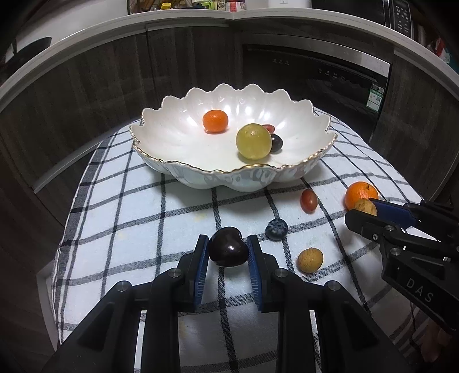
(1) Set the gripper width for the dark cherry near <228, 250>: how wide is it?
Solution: I'd put it at 0.9 inches.
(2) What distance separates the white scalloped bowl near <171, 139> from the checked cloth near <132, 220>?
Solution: They're about 5.9 inches apart.
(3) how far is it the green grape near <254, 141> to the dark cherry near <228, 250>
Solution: About 5.7 inches apart.
